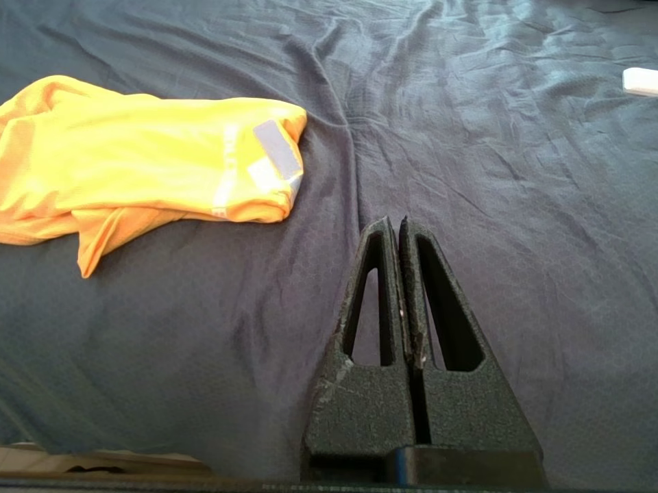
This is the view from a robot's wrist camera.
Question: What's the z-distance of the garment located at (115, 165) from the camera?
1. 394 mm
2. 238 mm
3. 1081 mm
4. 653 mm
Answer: 1. 394 mm

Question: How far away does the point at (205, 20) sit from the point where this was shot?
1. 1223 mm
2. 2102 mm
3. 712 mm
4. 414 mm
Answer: 3. 712 mm

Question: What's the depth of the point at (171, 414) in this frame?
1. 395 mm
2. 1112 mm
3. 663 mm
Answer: 1. 395 mm

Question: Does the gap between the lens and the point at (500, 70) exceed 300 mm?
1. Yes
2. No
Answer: 1. Yes

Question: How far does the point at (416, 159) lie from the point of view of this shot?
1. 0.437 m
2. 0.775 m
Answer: 1. 0.437 m

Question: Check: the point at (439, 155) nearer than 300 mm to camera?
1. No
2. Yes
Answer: 1. No

